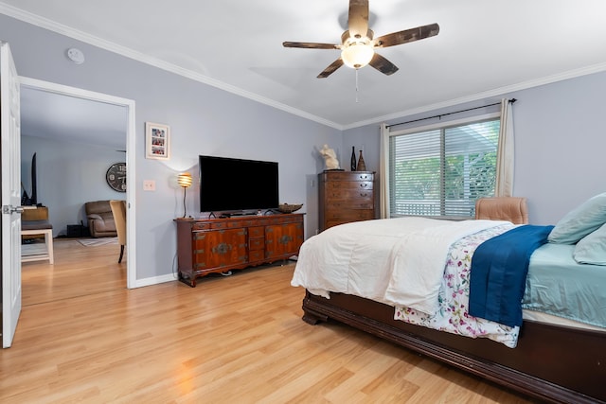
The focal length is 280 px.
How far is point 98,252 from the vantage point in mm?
5164

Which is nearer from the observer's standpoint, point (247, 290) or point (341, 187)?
point (247, 290)

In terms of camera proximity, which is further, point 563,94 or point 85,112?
point 85,112

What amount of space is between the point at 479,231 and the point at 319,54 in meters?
2.31

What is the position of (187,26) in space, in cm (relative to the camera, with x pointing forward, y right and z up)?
(257, -104, 159)

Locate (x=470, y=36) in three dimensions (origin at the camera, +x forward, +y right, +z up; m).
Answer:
(2.68, 1.58, 1.56)

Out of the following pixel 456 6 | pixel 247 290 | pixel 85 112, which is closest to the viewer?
pixel 456 6

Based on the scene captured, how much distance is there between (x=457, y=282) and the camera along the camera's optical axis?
1.46 metres

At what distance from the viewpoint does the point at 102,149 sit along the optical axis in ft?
25.8

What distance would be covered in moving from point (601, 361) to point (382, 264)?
958 mm

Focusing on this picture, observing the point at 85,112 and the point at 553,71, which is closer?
the point at 553,71

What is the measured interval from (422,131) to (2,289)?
17.1 ft

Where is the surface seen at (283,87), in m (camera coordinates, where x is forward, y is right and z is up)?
(3.93, -0.27, 1.58)

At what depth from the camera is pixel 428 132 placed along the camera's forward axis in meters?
4.69

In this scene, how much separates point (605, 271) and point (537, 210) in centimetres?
311

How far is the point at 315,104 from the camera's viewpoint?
4.61 metres

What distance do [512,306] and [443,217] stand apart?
3.48m

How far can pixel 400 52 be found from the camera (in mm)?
2988

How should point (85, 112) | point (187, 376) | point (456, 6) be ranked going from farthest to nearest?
point (85, 112) → point (456, 6) → point (187, 376)

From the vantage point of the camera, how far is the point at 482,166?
13.5ft

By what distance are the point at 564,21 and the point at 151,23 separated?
361 cm

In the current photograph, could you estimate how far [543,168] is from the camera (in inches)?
142

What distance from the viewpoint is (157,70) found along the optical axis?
10.7 feet
